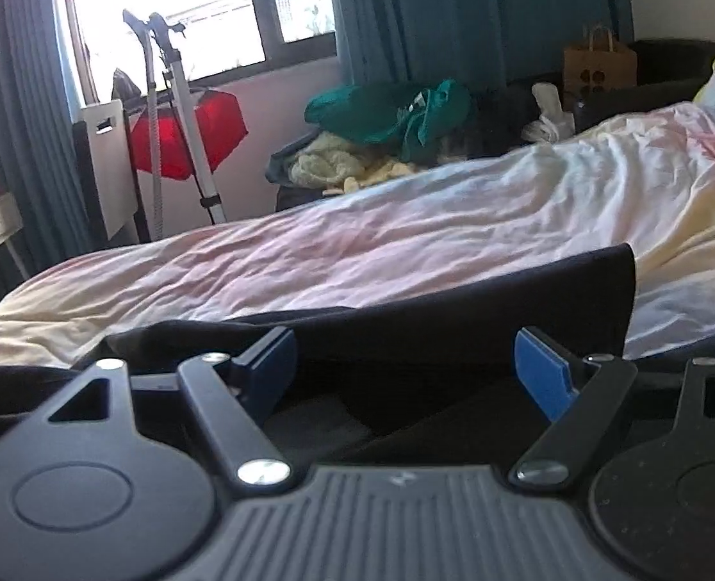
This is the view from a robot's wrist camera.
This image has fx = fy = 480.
Q1. Depth of point column 239, row 540 from the viewer?
a: 9.7cm
b: 38.6cm
c: 19.3cm
d: 4.9cm
A1. d

Q2. Out of point column 312, row 577 and point column 84, row 295, which one is the farther away?
a: point column 312, row 577
b: point column 84, row 295
A2. b

Q3. what depth is point column 93, row 169 at
a: 469.1cm
b: 218.5cm
c: 47.4cm
d: 101.7cm
A3. d

Q4. Distance from camera to point column 375, row 15: does it exceed 82cm?
a: No
b: Yes
A4. b

